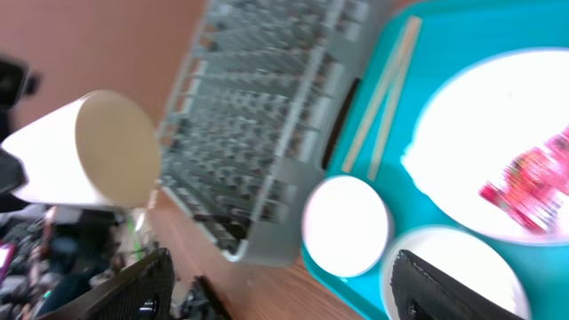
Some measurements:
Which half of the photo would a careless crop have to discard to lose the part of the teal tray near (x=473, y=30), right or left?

Right.

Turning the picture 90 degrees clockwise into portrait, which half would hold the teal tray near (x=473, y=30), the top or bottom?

Bottom.

